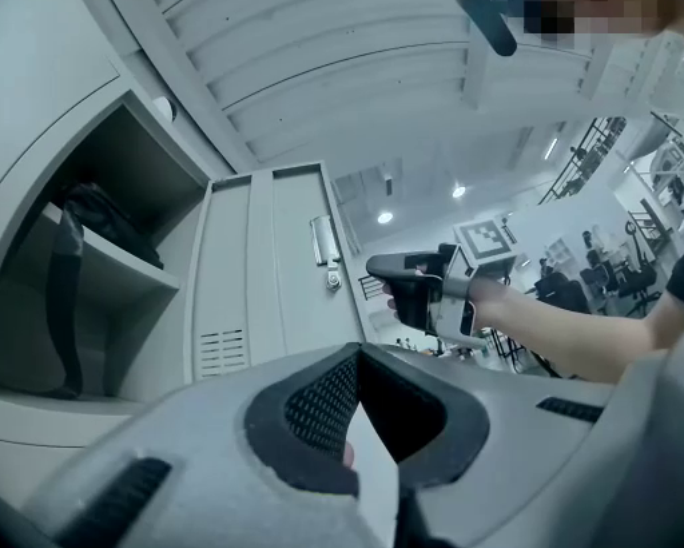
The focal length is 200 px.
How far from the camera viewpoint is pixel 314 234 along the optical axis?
0.33 meters

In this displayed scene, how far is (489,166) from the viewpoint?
3.78 m

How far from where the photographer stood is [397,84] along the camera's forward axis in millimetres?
998

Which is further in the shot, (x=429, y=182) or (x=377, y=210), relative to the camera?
(x=377, y=210)

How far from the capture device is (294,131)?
1.22 meters

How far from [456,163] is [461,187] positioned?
924mm

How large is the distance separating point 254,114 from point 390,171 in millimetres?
3340

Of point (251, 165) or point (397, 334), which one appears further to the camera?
point (397, 334)

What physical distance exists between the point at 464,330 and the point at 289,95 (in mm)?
1506

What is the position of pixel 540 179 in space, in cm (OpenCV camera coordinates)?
(591.4, -261.3, 397.2)

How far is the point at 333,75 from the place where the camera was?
904 mm

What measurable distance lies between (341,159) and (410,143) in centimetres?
53.0

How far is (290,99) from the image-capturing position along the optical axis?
39.55 inches

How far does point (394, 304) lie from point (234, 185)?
1.298 feet

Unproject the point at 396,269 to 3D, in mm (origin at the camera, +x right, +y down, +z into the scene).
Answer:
(67, -5, 246)

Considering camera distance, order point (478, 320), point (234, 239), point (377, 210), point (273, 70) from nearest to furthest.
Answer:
point (478, 320) < point (234, 239) < point (273, 70) < point (377, 210)

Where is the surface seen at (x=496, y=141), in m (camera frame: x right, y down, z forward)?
(3.399, -2.841, 3.106)

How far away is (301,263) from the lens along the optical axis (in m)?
0.31

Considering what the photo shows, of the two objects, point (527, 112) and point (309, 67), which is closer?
point (309, 67)

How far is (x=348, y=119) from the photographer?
3.948ft

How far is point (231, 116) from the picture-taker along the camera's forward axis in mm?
1010

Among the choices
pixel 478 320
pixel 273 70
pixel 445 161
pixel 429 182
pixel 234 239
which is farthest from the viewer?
pixel 429 182

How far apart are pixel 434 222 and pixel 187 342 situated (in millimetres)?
6301
